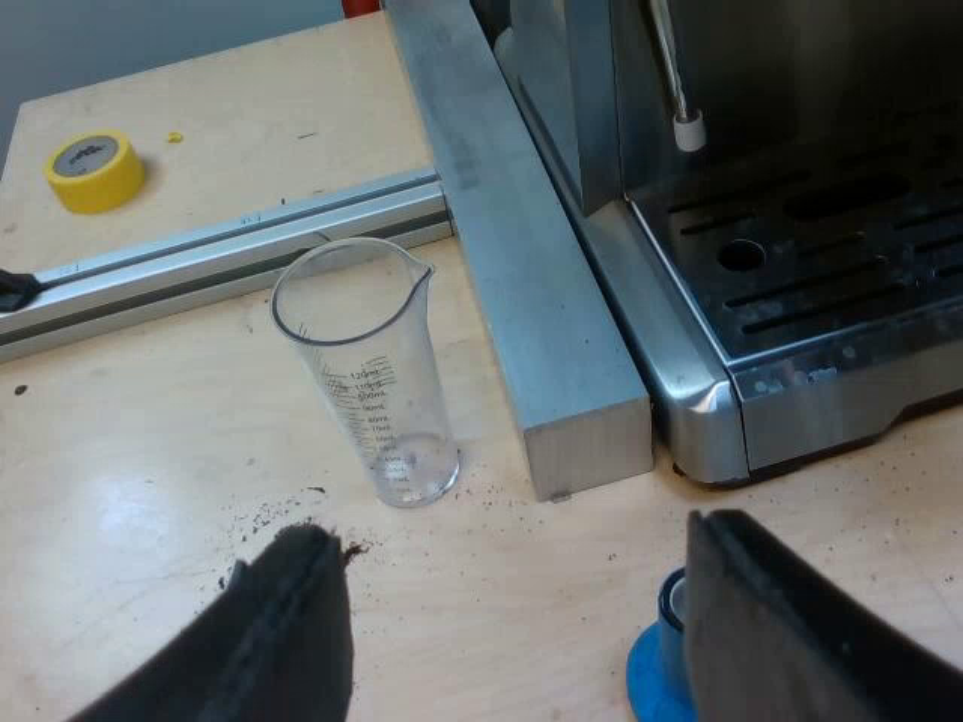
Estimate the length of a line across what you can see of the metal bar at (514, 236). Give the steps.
Physical size ≈ 5.0 cm
Edges: (464, 252), (567, 220)
Size in pixels = √((567 − 464)² + (252 − 220)²) = 108 px
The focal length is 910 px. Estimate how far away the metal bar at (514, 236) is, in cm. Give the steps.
Depth = focal length × physical size ÷ size in pixels = 910 × 5.0 ÷ 108 = 42.1 cm
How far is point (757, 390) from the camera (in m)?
0.341
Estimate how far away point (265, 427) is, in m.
0.441
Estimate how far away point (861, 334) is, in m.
0.347
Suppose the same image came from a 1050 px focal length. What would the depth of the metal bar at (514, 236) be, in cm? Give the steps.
Depth = focal length × physical size ÷ size in pixels = 1050 × 5.0 ÷ 108 = 48.6 cm
